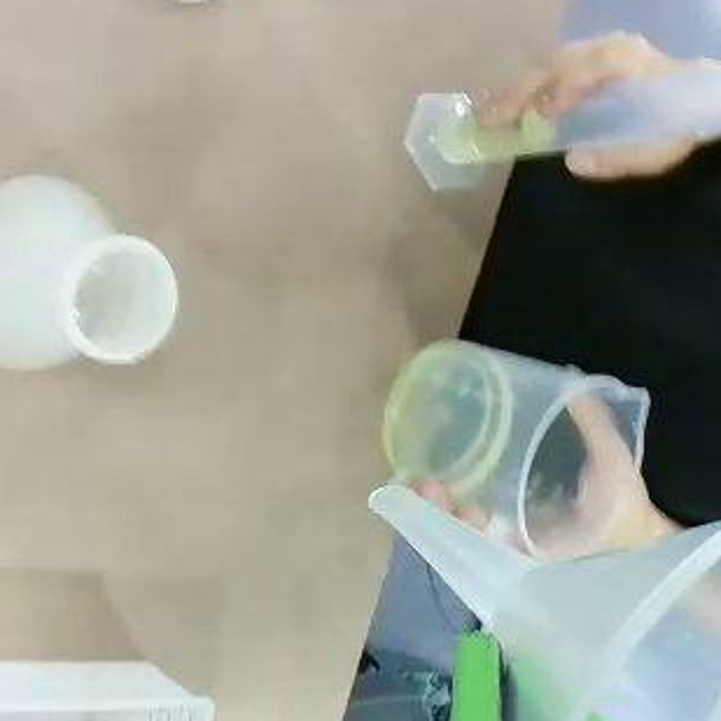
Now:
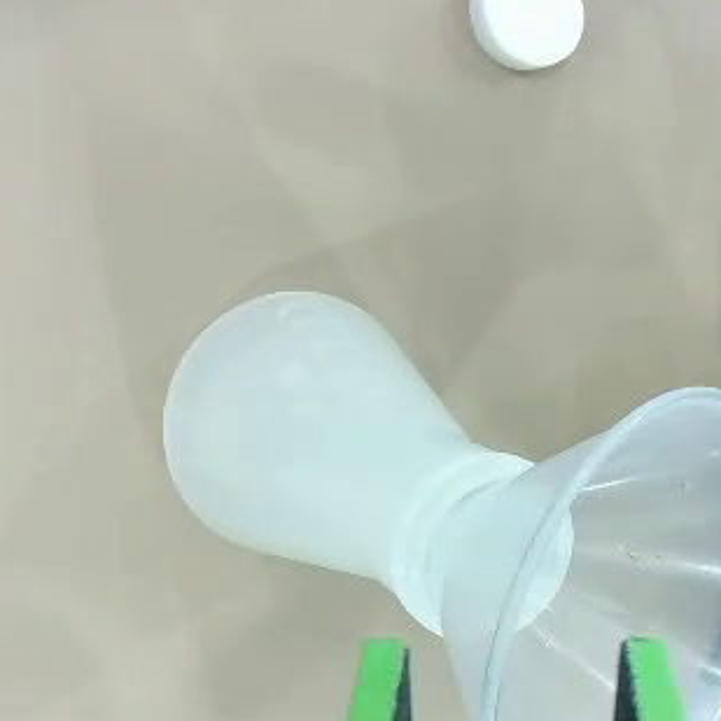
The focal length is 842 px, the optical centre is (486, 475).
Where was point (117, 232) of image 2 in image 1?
out of view
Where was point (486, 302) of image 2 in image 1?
[178, 174]
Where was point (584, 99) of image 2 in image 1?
[248, 15]
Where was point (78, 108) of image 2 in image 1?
out of view
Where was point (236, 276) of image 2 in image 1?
out of view
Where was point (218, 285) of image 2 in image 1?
out of view
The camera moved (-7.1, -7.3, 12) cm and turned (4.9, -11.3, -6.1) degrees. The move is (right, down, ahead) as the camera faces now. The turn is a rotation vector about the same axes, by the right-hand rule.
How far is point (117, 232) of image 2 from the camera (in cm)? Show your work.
In image 1: out of view, so can't triangulate
Estimated depth ≈ 28.4 cm
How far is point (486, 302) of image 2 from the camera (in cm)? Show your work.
In image 1: (178, 174)
Lens distortion: too large to triangulate
Estimated depth ≈ 37.4 cm
